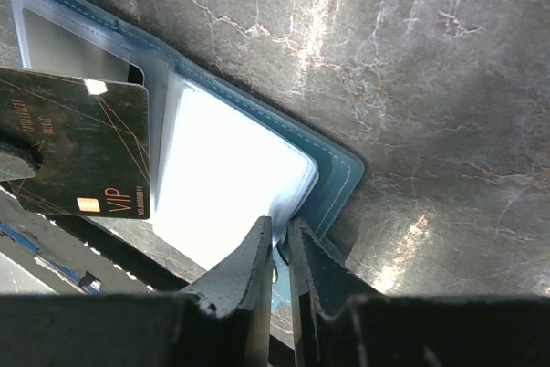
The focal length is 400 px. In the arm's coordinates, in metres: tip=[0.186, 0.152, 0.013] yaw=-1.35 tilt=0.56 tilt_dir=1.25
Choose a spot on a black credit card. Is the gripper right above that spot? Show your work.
Black credit card: at (80, 118)
Spot straight below the gripper: (291, 212)
Offset right in the picture ≈ -0.070 m
Offset up in the picture ≈ 0.037 m
Picture right, in the arm's axes = (cos(yaw), sin(yaw)) = (cos(-1.35), sin(-1.35)) = (0.219, -0.976)
Picture up, in the arm's axes = (-sin(yaw), cos(yaw)) = (0.976, 0.219)
Move = offset right × picture right + offset up × picture up = -0.070 × (0.219, -0.976) + 0.037 × (0.976, 0.219) = (0.021, 0.076) m
Target = tip + move = (0.186, 0.152) + (0.021, 0.076) = (0.207, 0.228) m
Distance to move = √(0.021² + 0.076²) = 0.079 m
Lined up (within 0.02 m)? 0.079 ≥ 0.02, so no
